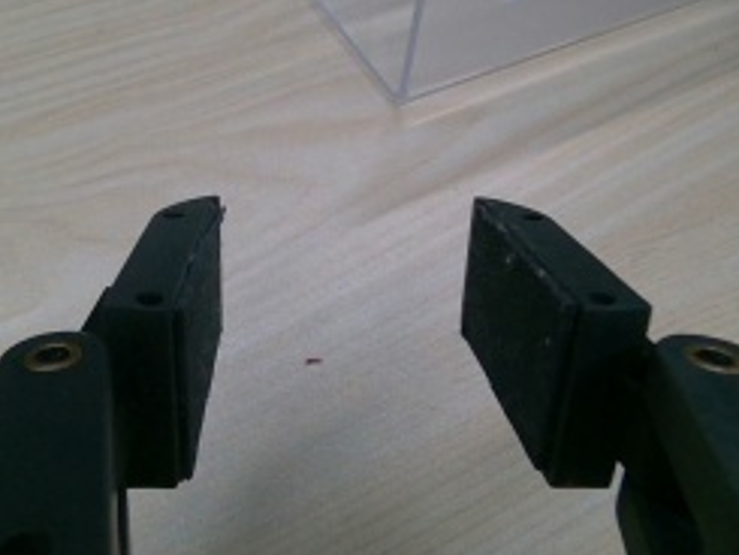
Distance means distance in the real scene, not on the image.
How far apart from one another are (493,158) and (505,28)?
0.122 feet

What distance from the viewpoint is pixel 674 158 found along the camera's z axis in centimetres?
19.1

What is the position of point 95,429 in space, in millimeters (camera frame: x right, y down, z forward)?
(-26, 14, 60)

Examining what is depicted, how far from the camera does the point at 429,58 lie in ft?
0.587

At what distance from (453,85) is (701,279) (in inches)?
3.34

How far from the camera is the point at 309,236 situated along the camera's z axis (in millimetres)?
163

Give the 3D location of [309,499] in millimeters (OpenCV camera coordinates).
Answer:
(-12, 44, 130)

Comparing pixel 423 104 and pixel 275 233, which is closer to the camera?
pixel 275 233

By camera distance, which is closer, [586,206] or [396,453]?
[396,453]

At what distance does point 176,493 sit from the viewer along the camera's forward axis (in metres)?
0.127

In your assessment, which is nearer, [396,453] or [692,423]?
[692,423]

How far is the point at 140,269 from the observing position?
0.083m

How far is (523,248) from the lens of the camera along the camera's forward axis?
92mm

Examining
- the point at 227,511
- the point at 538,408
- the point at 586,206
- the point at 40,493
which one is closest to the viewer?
the point at 40,493

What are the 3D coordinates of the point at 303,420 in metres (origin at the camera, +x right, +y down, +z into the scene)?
(-0.014, 0.030, 0.138)

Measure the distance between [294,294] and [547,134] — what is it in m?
0.089

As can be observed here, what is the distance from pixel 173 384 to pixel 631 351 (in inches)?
2.14

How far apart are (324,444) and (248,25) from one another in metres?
0.135

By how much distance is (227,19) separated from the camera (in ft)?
0.667

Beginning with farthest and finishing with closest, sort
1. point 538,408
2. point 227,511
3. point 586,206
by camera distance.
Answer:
point 586,206
point 227,511
point 538,408

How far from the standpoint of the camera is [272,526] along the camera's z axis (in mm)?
127

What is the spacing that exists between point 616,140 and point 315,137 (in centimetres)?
8.6

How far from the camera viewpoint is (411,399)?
14.4 centimetres
